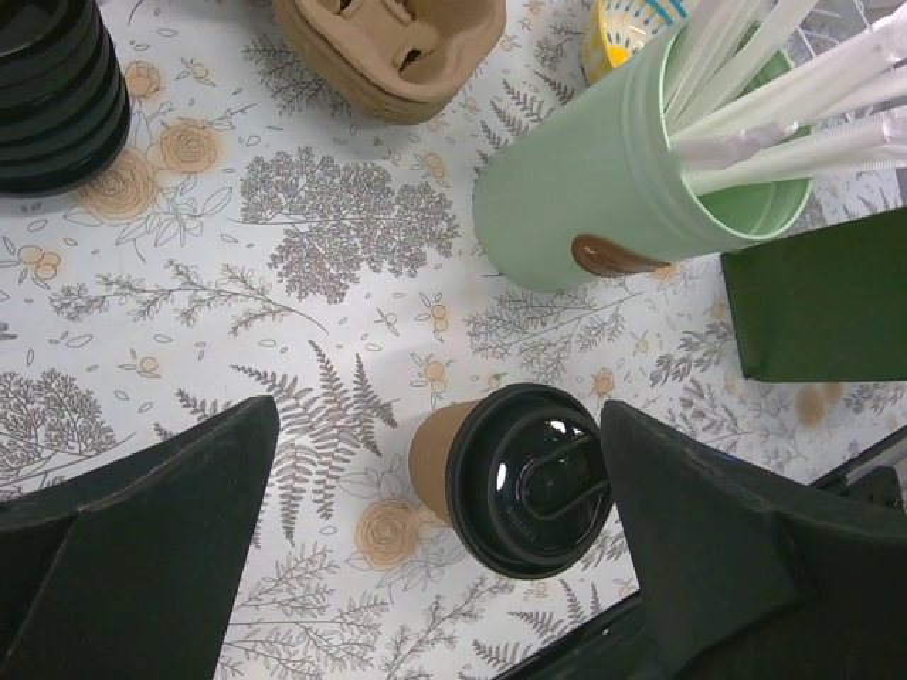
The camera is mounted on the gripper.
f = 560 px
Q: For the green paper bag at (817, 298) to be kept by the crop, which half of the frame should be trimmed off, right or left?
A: left
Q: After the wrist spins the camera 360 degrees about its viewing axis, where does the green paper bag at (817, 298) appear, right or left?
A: right
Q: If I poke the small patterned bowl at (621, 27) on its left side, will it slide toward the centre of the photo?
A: no
